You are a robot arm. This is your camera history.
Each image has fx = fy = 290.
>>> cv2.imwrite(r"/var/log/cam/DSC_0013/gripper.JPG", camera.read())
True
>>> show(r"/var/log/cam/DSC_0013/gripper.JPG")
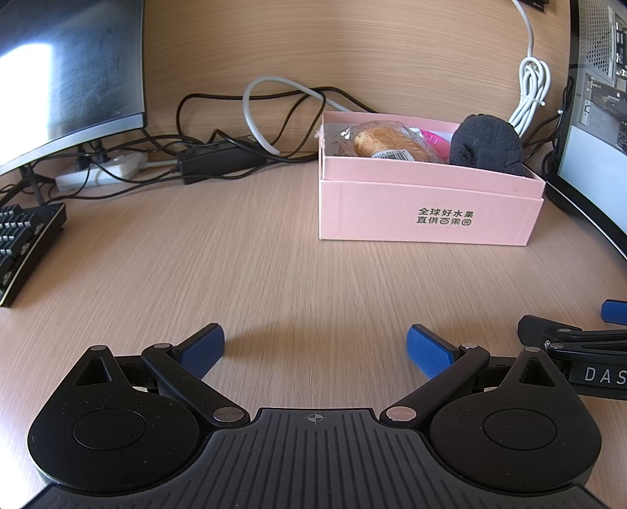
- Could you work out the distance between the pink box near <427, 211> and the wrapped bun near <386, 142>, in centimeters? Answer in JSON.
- {"estimate_cm": 7.0}
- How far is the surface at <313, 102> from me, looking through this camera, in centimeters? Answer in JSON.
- {"estimate_cm": 34.6}
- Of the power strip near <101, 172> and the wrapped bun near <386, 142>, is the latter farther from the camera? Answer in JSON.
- {"estimate": false}
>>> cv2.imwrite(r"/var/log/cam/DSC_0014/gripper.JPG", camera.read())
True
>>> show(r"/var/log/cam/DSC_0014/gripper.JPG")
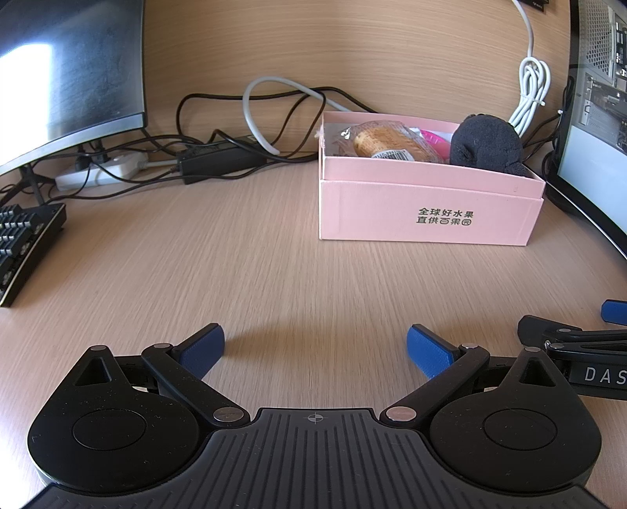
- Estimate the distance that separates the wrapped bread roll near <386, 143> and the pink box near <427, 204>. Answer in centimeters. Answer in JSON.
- {"estimate_cm": 6.5}
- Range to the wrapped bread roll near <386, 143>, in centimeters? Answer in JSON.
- {"estimate_cm": 22.4}
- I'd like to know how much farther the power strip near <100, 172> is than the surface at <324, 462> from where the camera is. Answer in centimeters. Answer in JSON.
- {"estimate_cm": 28.9}
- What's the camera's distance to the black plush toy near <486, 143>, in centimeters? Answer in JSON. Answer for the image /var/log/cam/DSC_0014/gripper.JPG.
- {"estimate_cm": 18.8}
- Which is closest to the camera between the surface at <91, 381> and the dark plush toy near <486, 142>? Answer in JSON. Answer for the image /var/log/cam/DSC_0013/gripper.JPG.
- {"estimate": "surface at <91, 381>"}
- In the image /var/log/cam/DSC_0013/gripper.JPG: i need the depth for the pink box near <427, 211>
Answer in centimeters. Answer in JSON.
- {"estimate_cm": 20.3}
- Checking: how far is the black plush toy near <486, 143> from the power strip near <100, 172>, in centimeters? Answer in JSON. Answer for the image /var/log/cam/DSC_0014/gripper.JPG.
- {"estimate_cm": 47.7}
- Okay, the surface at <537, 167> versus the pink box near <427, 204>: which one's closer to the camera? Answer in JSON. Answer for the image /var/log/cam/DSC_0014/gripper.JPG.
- {"estimate": "pink box near <427, 204>"}
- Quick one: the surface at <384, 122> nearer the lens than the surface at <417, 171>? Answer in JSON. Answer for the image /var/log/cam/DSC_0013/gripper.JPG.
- {"estimate": false}
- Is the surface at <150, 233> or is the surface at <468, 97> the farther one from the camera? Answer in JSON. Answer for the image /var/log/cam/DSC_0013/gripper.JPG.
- {"estimate": "surface at <468, 97>"}
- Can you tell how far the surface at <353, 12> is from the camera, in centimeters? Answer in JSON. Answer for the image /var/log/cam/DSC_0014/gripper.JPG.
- {"estimate_cm": 26.6}
